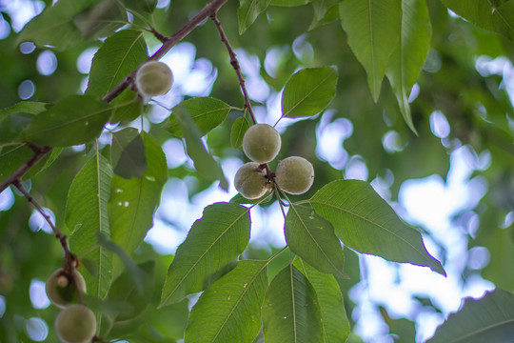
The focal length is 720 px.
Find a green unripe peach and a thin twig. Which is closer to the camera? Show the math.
Green unripe peach: at (294, 175), depth ≈ 51.3 cm
Thin twig: at (57, 234), depth ≈ 45.3 cm
Compare the depths: 45.3 < 51.3
Closer to the camera: thin twig
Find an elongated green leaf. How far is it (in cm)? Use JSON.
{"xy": [90, 221], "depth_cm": 52.5}
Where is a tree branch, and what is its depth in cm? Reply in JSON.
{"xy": [234, 65], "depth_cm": 56.0}
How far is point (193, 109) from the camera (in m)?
0.55
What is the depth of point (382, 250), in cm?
50.3
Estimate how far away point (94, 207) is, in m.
0.53
